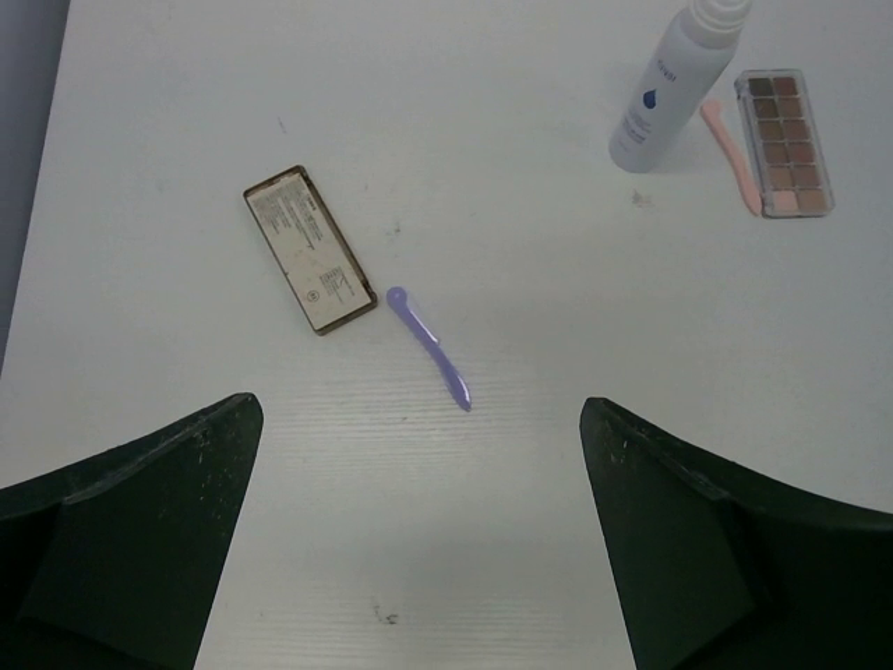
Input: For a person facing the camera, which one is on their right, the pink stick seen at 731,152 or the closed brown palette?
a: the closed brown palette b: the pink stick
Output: a
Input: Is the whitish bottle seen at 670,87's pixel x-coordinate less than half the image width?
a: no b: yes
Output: a
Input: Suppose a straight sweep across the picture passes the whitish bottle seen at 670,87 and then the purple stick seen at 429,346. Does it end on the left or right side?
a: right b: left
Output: b
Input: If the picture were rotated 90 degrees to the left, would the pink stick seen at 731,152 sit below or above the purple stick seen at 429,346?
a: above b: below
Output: a
